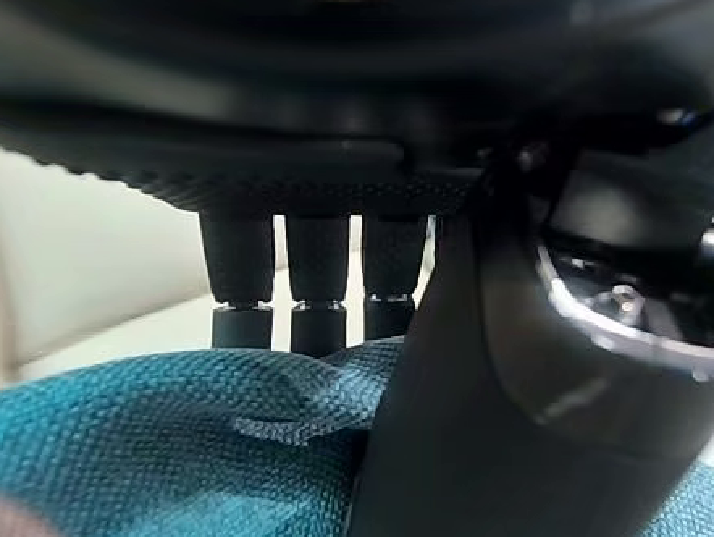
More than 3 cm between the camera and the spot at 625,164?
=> yep
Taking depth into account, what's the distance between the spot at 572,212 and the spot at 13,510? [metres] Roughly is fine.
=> approx. 0.10 m
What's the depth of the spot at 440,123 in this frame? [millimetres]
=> approx. 65 mm
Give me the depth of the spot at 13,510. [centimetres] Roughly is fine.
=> approx. 9 cm
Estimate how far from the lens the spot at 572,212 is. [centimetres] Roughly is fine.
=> approx. 6 cm
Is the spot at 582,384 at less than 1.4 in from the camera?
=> nope
